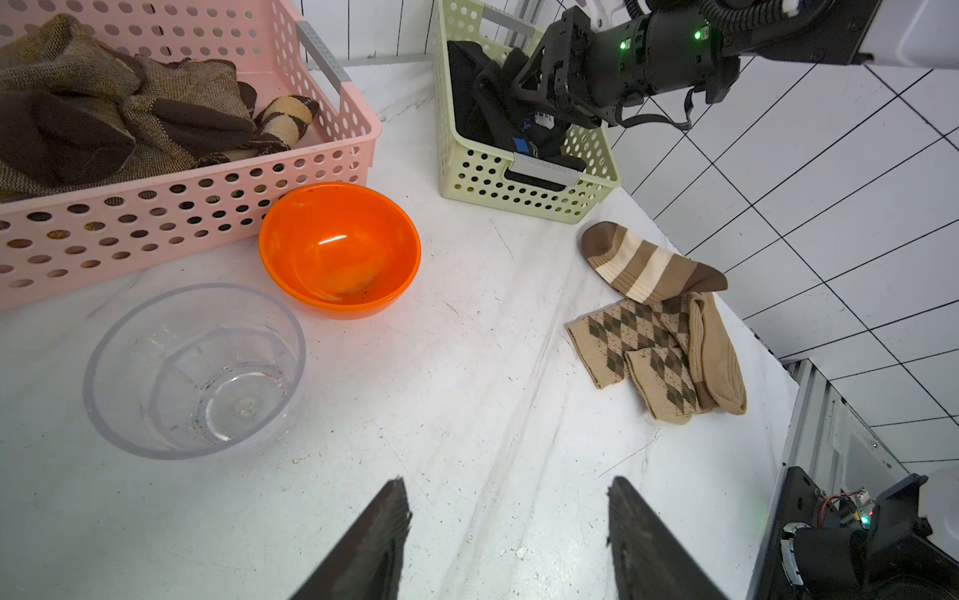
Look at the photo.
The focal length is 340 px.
<question>From the camera's view, to sweep the striped sock near <648, 265> away from the gripper, do you sweep to the right?
[A] yes
[B] no</question>
<answer>A</answer>
<question>If the striped sock near <648, 265> gets towed away from the middle of the image, which side goes last, right or left?
[A] left
[B] right</question>
<answer>A</answer>
